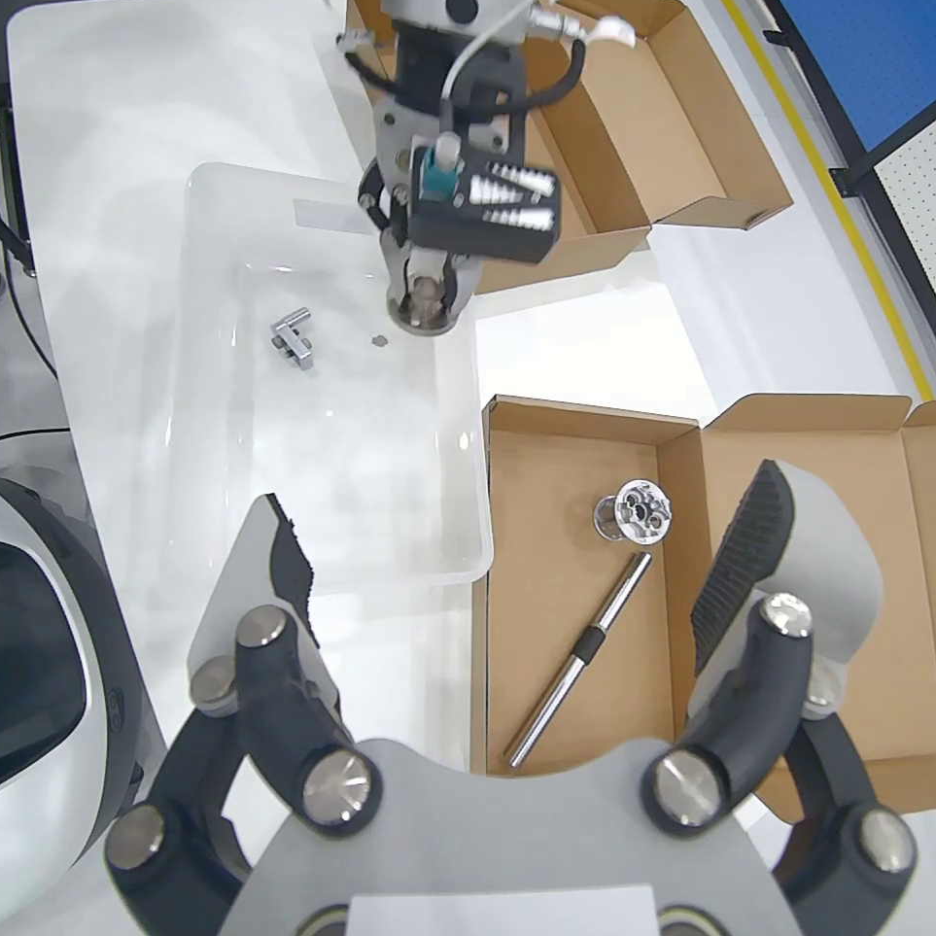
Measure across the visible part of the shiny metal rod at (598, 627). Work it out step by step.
Actual span ≈ 21.3 cm
Edges: (509, 763), (647, 553)
Span in pixels = sqrt((647 - 509)^2 + (763 - 553)^2) = 251 px
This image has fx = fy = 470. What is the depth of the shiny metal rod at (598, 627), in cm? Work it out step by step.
Distance = focal length * actual span / span in pixels = 470 * 21.3 / 251 = 39.9 cm
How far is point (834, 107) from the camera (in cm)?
174.8
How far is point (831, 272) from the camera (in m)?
1.655
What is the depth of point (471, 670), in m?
0.376
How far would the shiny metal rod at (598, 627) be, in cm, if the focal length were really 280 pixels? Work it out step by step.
Distance = focal length * actual span / span in pixels = 280 * 21.3 / 251 = 23.8 cm
